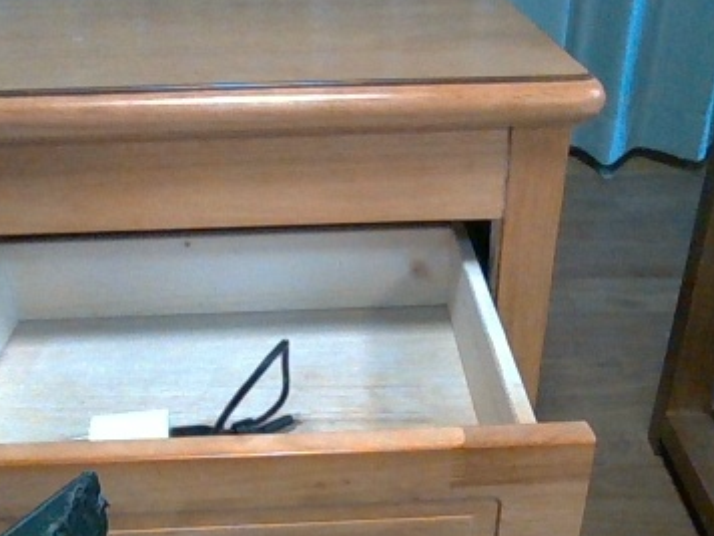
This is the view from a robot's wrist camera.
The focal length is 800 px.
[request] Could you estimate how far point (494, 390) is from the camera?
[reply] Point (494, 390) sits about 435 millimetres away.
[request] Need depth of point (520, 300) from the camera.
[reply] About 538 millimetres from the camera.
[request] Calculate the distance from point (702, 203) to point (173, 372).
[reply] Close to 517 millimetres.
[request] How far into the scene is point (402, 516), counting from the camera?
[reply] Approximately 339 millimetres.
